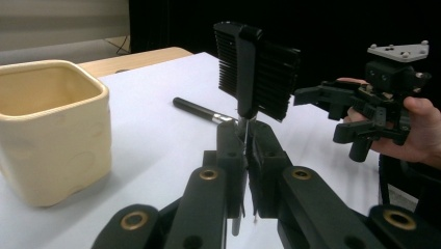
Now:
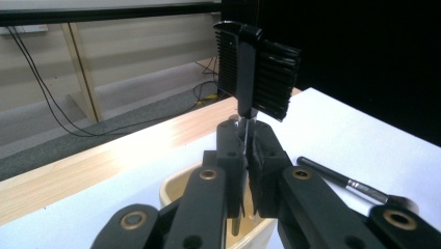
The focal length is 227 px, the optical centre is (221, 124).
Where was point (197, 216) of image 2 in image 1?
on the gripper
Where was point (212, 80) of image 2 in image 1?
hidden
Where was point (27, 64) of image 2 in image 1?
out of view
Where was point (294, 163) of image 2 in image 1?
[173, 105]
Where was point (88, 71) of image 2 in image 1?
out of view
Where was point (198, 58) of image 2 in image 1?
[109, 35]
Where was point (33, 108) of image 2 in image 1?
out of view
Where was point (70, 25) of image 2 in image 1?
out of view
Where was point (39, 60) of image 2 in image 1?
out of view
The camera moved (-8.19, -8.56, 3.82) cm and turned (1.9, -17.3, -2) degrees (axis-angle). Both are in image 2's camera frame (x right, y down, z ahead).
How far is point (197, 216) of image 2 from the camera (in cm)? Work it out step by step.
In image 1: it moves with the camera, so can't triangulate
Depth ≈ 5.4 cm
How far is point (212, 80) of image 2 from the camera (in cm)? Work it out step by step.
In image 1: hidden, so can't triangulate
Depth ≈ 213.2 cm
